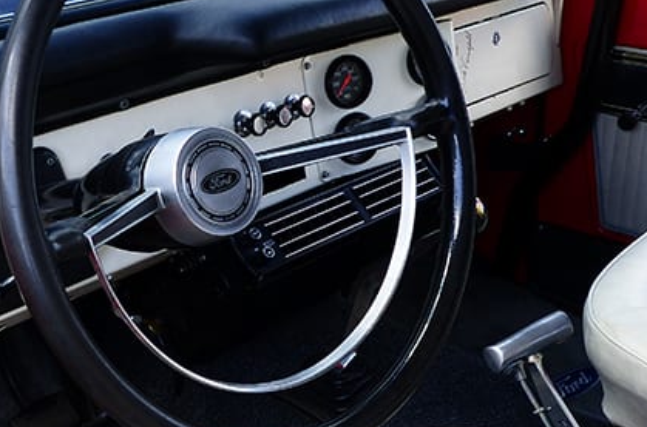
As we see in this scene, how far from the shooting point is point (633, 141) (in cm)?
194

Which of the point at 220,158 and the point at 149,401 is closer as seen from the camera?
the point at 149,401

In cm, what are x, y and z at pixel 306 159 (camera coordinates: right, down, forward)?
(-2, -6, 104)

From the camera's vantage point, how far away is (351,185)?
1.41 metres

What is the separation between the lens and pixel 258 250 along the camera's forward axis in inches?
50.5

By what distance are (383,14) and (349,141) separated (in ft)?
1.32

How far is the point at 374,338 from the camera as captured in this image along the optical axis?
2.03 metres

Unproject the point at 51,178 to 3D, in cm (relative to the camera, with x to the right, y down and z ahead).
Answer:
(-31, -4, 110)

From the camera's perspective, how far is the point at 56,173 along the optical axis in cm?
111

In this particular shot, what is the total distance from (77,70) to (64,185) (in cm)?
13

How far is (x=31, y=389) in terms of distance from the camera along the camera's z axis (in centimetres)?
166

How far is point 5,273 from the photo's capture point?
1085 mm

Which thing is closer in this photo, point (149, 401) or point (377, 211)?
point (149, 401)

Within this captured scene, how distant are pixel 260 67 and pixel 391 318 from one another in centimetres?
93

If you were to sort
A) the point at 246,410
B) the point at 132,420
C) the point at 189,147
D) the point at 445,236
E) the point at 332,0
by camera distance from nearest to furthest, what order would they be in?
the point at 132,420 < the point at 189,147 < the point at 445,236 < the point at 332,0 < the point at 246,410

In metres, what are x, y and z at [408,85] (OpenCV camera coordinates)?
(0.13, -0.20, 1.55)

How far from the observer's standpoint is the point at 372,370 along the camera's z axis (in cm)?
188

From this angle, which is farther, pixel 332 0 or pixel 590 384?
pixel 590 384

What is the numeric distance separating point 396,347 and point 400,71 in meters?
0.69

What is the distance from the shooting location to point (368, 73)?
1.47 meters

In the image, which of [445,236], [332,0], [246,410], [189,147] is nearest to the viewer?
[189,147]

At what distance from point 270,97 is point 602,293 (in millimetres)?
524

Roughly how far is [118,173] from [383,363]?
1.06 m
